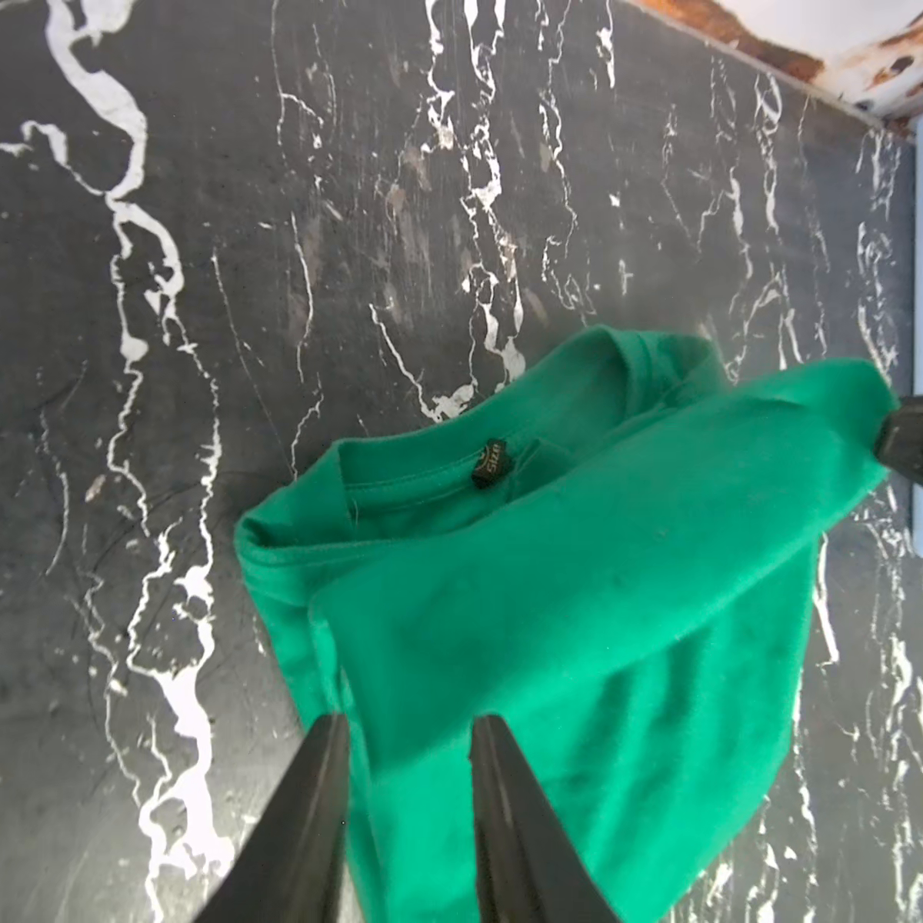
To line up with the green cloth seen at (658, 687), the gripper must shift right.
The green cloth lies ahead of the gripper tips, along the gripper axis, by 79 millimeters.
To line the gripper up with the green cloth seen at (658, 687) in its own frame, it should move 95 millimeters right and 80 millimeters down.
